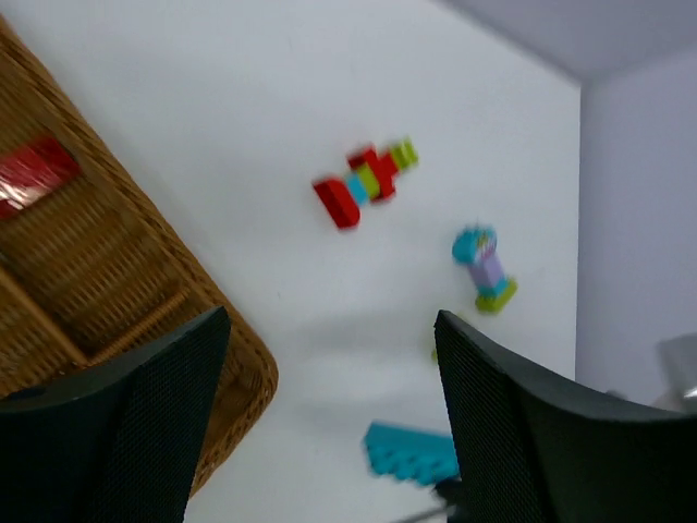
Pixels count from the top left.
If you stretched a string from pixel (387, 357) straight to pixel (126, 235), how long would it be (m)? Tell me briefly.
Taking depth into account, pixel (387, 357) and pixel (126, 235) are 0.320 m apart.
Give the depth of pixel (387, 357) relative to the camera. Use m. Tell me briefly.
Measured from the camera, pixel (387, 357) is 0.524 m away.
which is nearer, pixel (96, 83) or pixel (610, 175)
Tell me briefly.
Out of pixel (96, 83) and pixel (610, 175), closest to the camera is pixel (96, 83).
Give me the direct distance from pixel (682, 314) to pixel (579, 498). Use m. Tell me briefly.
From pixel (682, 314) to pixel (579, 498) it is 0.793 m.
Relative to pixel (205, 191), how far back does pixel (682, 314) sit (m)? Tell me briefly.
Along the optical axis, pixel (682, 314) is offset behind pixel (205, 191) by 0.270 m.
